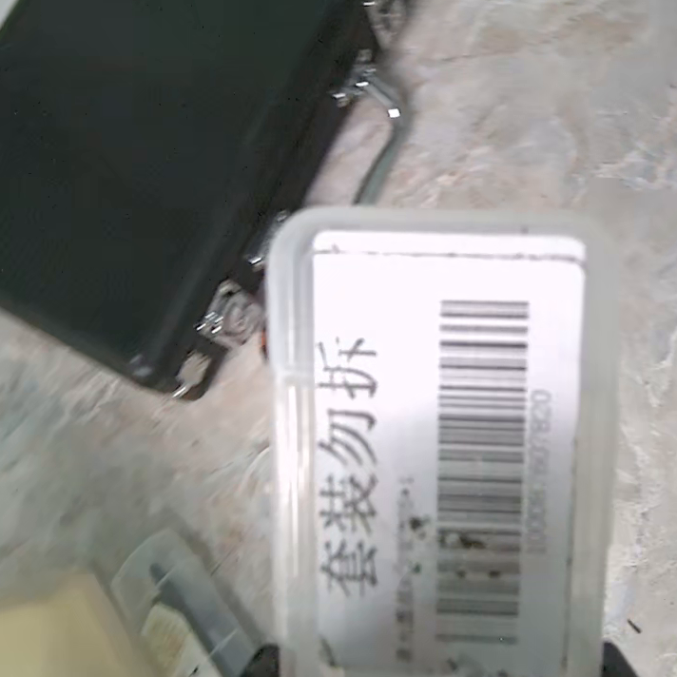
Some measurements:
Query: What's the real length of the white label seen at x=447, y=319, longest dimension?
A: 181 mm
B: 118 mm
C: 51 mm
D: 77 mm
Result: C
